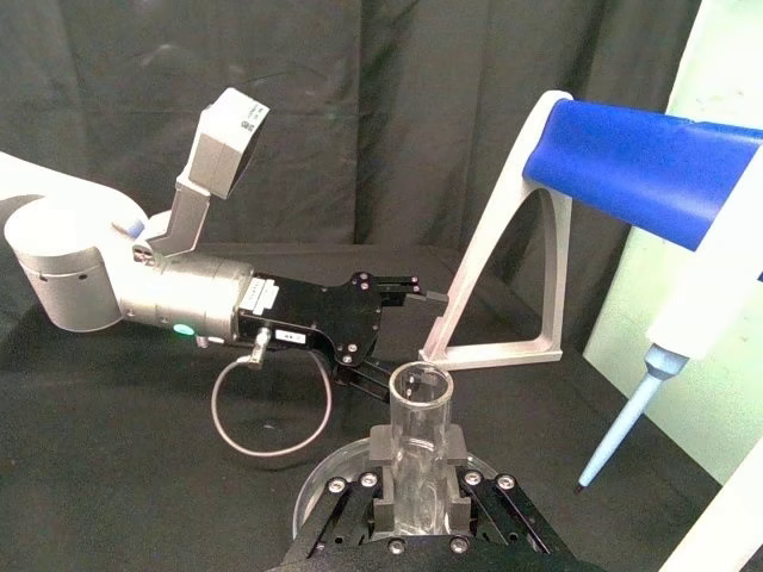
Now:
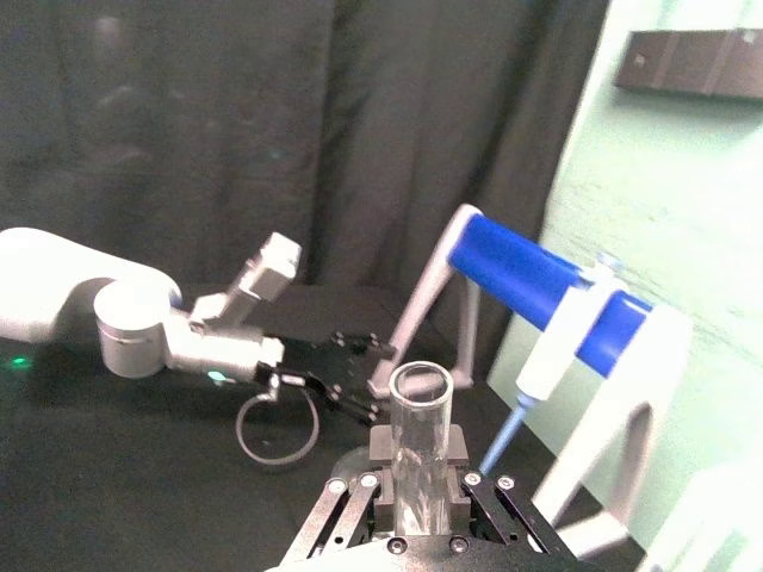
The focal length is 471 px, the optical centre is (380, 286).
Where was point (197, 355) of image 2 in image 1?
[150, 298]
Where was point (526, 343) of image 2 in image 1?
[637, 314]
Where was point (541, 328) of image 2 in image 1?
[689, 245]
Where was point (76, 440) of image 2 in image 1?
[24, 415]
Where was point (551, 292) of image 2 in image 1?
[704, 184]
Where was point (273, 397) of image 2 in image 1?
[256, 360]
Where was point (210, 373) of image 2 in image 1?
[176, 327]
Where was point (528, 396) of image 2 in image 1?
[671, 353]
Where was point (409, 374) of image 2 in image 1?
moved
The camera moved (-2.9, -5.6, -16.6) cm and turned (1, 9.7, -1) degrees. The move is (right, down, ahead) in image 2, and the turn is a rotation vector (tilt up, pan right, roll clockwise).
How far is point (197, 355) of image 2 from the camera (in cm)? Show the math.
Match in image 1: (150, 298)
Lens distortion: small
Corrected for the turn = (150, 298) rotated by (-1, -9.7, 1) degrees = (41, 303)
Disparity in x = 41 - 197 = -156 px
Pixels from centre = 41 - 380 = -339 px
Depth = (focal length * move right - pixels from centre * move ahead) / disparity = (471 * (-2.9) - (-339) * (-16.6)) / (-156) = (-1365.9 - 5627.4) / (-156) = -6993.3 / (-156) = 44.8 cm
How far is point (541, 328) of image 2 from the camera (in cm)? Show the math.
Match in image 1: (689, 245)
Lens distortion: small
Corrected for the turn = (689, 245) rotated by (-1, -9.7, 1) degrees = (586, 261)
Disparity in y = 261 - 328 = -67 px
Pixels from centre = 261 - 286 = -25 px
Depth = (focal length * move down - pixels from centre * move ahead) / disparity = (471 * (-5.6) - (-25) * (-16.6)) / (-67) = (-2637.6 - 415) / (-67) = -3052.6 / (-67) = 45.6 cm
